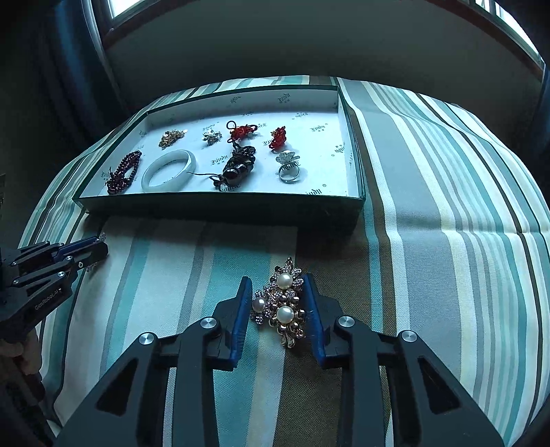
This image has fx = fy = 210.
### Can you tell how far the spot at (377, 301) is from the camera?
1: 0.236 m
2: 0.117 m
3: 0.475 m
2

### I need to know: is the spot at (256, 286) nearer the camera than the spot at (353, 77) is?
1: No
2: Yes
2

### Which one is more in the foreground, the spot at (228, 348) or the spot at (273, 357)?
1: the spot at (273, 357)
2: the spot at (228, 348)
2

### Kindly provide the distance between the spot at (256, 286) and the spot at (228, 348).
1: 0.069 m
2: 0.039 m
1

